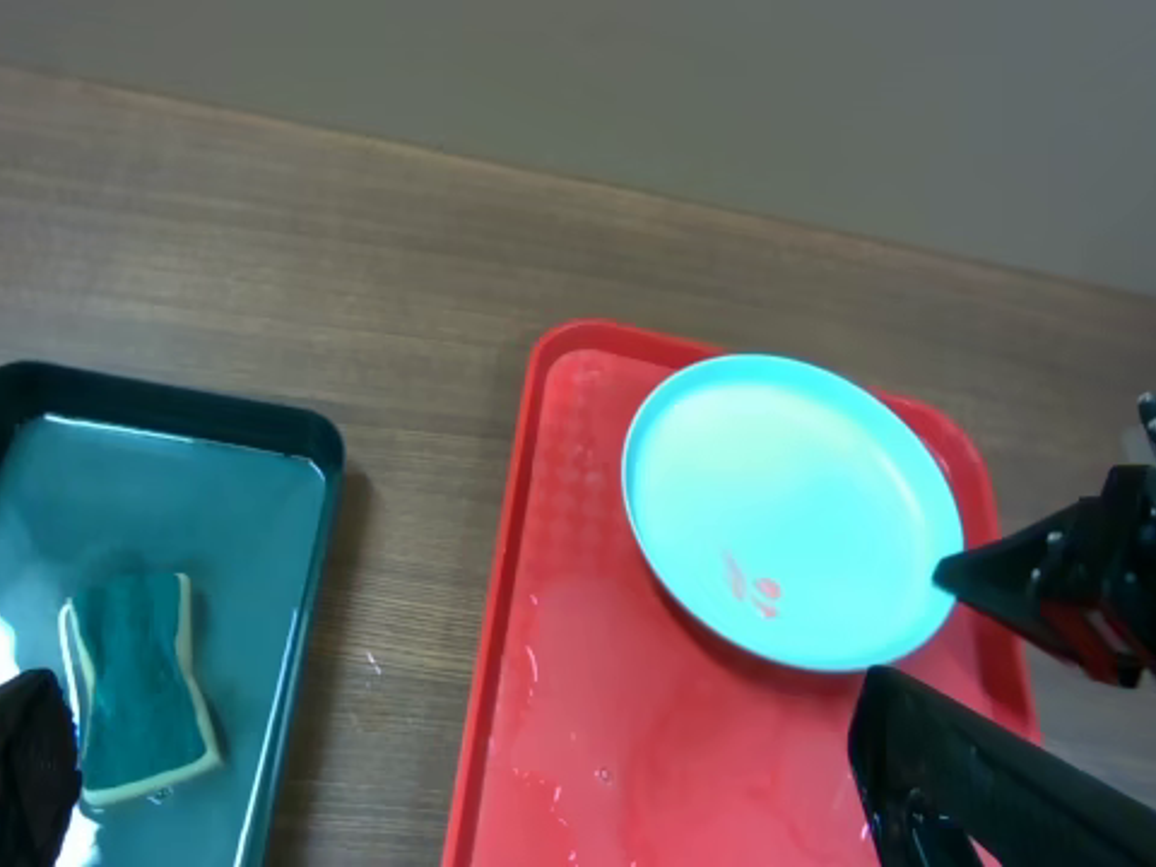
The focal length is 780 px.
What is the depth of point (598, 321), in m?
0.495
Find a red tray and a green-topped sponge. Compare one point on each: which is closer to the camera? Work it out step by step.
Red tray: at (658, 747), depth ≈ 38.3 cm
Green-topped sponge: at (150, 738), depth ≈ 32.4 cm
Compare the depths: 32.4 < 38.3
Closer: green-topped sponge
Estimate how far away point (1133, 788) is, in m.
0.416
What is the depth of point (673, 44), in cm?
48.9
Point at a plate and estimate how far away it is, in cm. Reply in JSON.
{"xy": [786, 490], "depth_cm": 46.0}
